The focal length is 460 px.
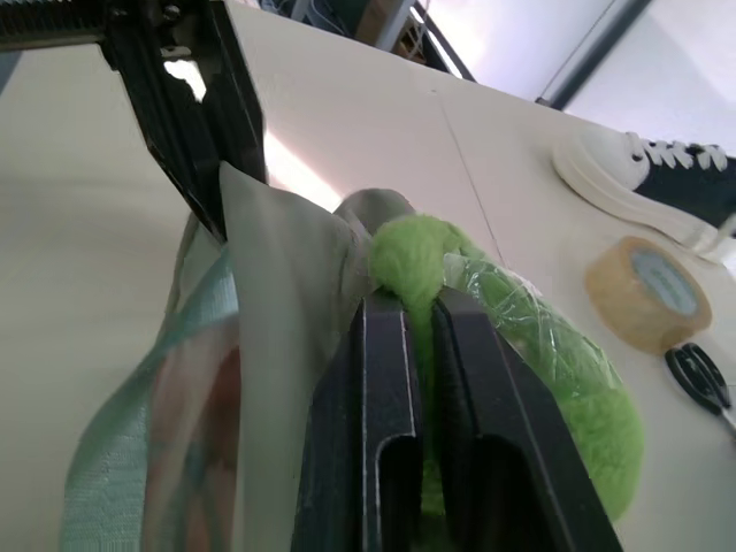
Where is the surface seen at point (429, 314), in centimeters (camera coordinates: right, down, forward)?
(1.3, 0.7, 8.6)

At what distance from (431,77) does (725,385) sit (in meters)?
0.489

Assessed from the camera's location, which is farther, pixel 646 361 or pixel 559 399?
pixel 646 361

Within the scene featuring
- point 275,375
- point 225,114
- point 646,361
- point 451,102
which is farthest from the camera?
point 451,102

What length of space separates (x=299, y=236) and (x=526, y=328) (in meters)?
0.059

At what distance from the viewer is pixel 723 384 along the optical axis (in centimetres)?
43.0

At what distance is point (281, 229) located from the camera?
0.117 metres

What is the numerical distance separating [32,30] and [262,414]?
128 millimetres

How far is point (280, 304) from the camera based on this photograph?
10.1 centimetres

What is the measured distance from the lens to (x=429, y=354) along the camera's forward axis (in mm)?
80

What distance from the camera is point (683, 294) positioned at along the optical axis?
423 mm

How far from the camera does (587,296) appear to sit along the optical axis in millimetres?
450

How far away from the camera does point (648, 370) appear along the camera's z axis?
0.419m

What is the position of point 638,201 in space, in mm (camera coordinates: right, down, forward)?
(321, -85, 518)

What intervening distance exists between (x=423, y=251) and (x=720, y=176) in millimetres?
557

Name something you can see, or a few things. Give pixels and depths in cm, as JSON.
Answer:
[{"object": "green plush keychain", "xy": [600, 439], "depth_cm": 8.9}]

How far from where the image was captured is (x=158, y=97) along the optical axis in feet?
0.431

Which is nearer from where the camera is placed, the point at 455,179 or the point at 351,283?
the point at 351,283
